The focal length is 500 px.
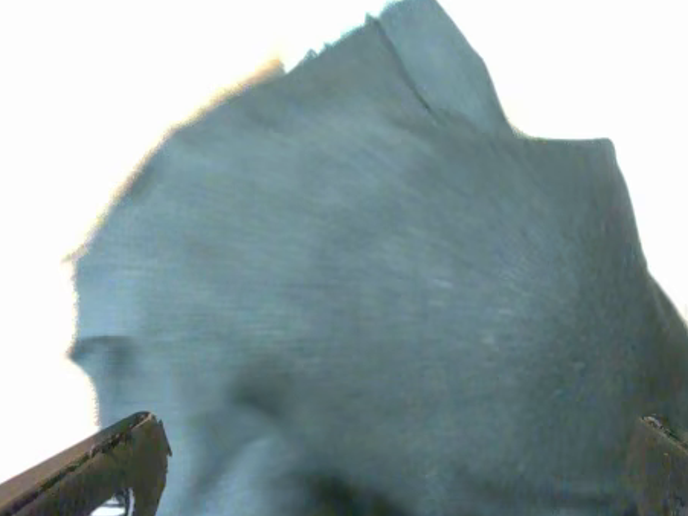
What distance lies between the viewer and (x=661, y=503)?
7.9 cm

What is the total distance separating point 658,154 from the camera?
19.7 centimetres

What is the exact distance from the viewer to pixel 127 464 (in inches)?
3.39

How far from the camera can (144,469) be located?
0.092 metres

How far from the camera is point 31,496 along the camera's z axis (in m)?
0.067

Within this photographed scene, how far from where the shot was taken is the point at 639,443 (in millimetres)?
87

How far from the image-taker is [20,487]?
0.068 meters
